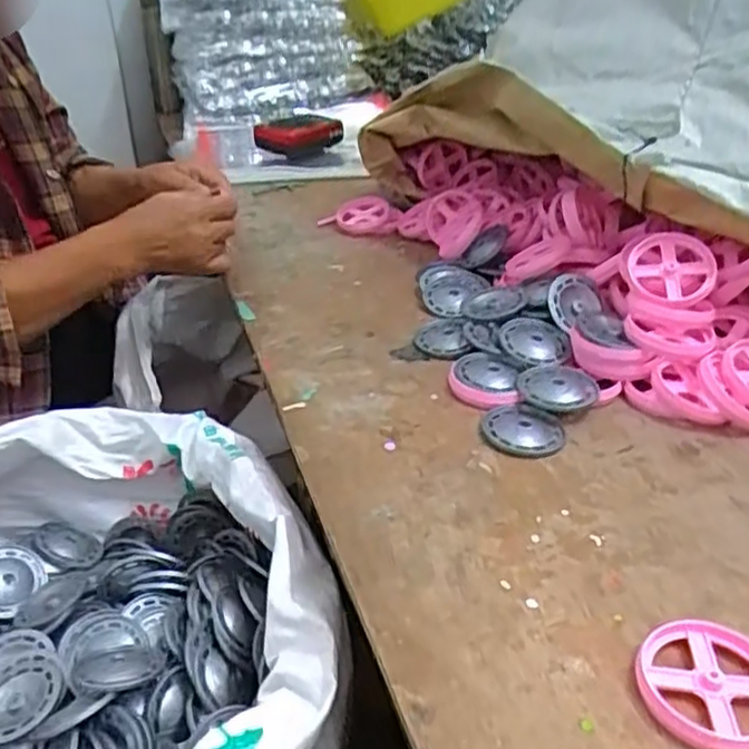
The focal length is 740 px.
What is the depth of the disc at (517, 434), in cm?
51.2
